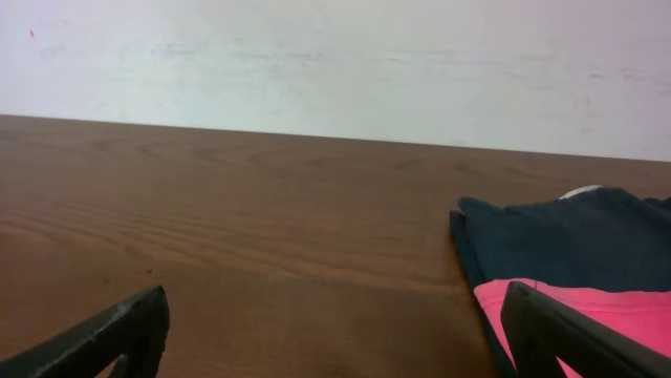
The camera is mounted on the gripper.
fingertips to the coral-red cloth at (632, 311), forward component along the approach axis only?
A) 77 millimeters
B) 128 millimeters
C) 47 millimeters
B)
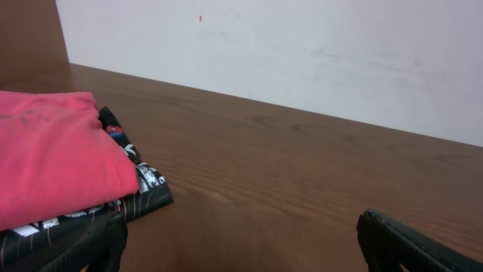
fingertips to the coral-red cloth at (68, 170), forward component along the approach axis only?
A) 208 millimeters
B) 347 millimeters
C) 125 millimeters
C)
